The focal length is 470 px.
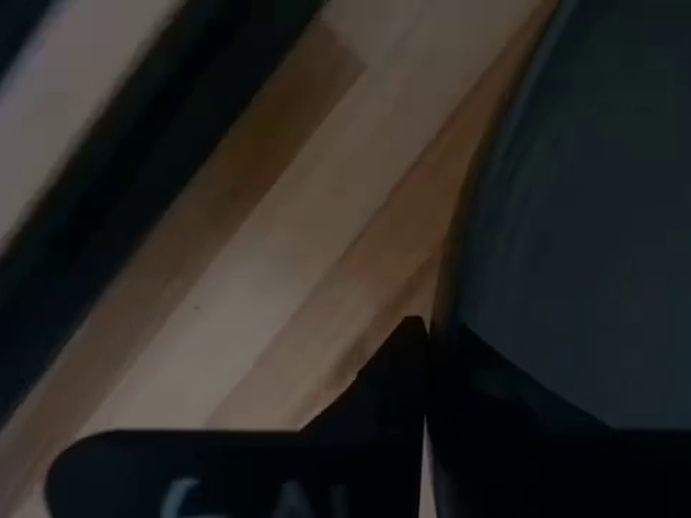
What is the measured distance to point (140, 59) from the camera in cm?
9.4

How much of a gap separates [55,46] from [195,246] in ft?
0.146

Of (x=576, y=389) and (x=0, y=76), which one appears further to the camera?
(x=576, y=389)

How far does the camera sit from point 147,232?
0.344 ft

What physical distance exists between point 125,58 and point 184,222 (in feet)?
0.109

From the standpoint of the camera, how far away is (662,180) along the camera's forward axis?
111 mm

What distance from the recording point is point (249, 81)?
0.318 ft

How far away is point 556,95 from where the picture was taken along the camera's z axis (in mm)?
103

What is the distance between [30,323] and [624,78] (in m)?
0.145

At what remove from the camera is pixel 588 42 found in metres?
0.100

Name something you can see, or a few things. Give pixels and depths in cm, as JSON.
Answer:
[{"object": "plate", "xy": [664, 216], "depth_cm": 11.5}]

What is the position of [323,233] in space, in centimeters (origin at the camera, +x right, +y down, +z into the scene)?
(-0.5, -0.6, 10.8)

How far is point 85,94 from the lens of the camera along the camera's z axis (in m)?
0.095

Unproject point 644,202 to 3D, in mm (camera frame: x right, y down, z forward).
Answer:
(77, -15, 113)

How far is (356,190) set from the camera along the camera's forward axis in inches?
4.15

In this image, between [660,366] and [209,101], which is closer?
[209,101]

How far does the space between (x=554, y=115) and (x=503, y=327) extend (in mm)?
53

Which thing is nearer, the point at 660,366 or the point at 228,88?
the point at 228,88
